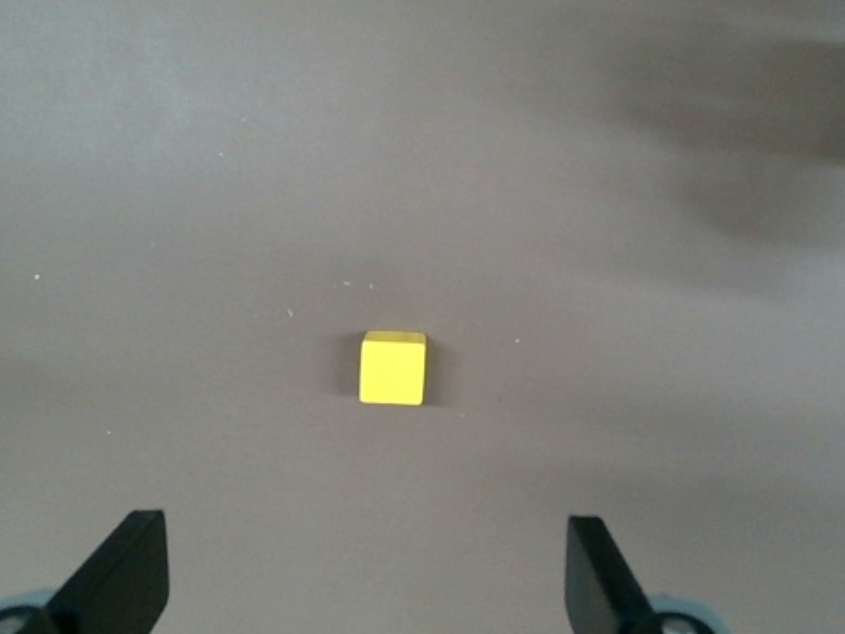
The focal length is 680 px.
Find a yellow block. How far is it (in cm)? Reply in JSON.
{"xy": [391, 370], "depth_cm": 52.4}
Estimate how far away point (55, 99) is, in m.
0.560
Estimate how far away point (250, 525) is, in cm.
59.6
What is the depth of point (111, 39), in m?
0.553
